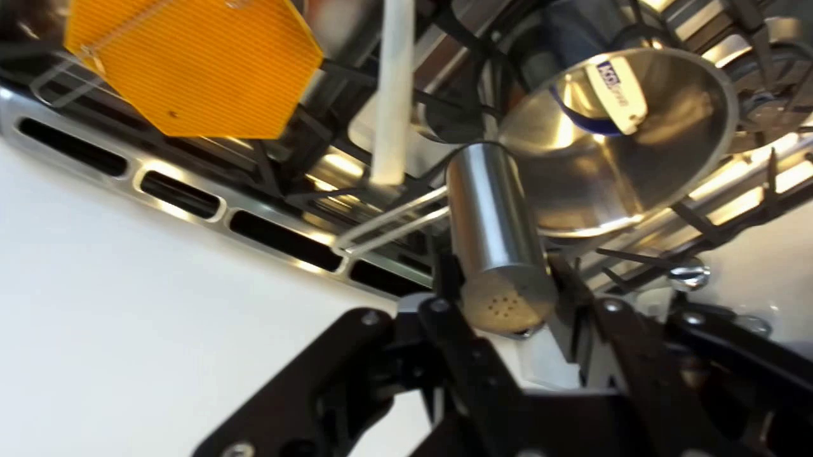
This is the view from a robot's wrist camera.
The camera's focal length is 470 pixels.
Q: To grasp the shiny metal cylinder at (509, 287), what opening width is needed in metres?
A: 0.028 metres
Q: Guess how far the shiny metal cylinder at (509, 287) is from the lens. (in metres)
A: 0.147 metres
